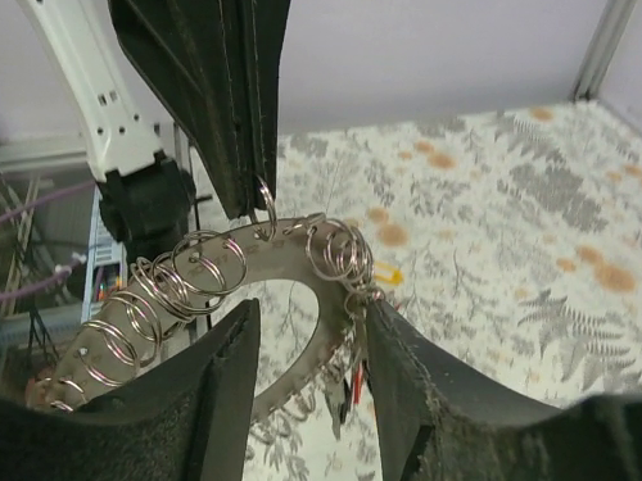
Seen from the camera, the point at (365, 185) lies at a depth of 70.0 centimeters.
From the point at (257, 255) to the point at (506, 145) it is 70.8 centimeters.
Along the camera's viewing axis, the point at (328, 60) is 78.8 centimeters out.
The point at (257, 255) sits 15.9 centimeters from the camera.
